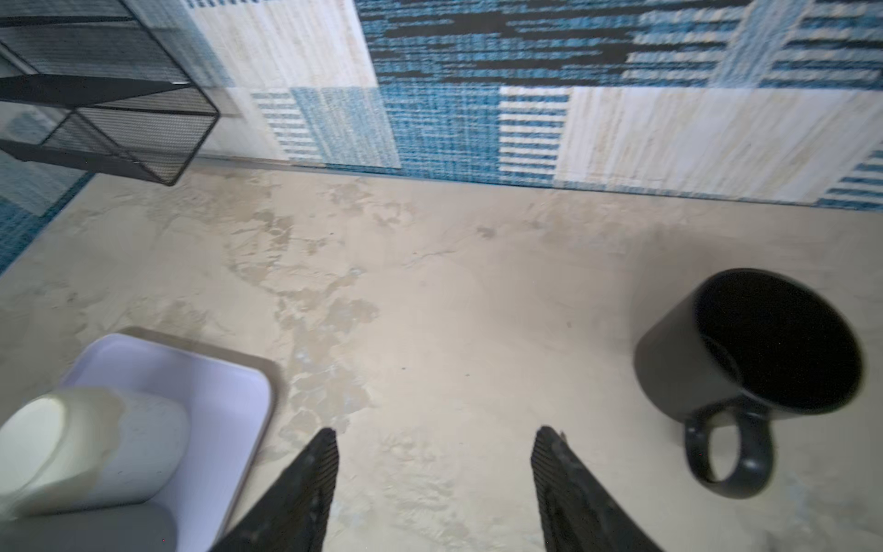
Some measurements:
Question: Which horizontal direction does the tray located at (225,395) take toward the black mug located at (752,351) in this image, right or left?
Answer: Right.

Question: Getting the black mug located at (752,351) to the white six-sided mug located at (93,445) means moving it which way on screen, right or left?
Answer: Left.

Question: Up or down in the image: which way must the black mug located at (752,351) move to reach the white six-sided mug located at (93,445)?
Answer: Down.

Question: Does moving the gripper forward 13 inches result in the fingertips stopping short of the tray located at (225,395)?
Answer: Nope.

